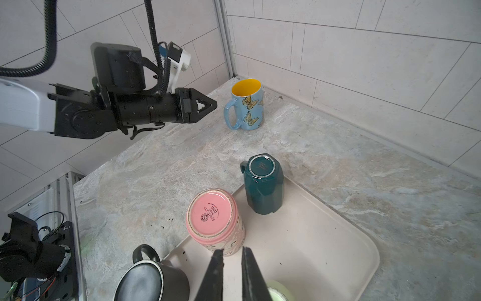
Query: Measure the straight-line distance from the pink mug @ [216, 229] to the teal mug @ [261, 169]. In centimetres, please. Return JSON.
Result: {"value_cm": 12.0}
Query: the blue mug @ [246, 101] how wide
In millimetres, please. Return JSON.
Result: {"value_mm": 106}
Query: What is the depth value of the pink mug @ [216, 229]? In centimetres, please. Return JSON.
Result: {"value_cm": 25.4}
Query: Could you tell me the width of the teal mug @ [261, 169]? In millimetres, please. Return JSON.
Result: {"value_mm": 73}
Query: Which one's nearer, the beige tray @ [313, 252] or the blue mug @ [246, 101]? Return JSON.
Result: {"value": "beige tray"}
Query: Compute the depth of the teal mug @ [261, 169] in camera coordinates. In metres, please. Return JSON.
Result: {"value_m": 0.299}
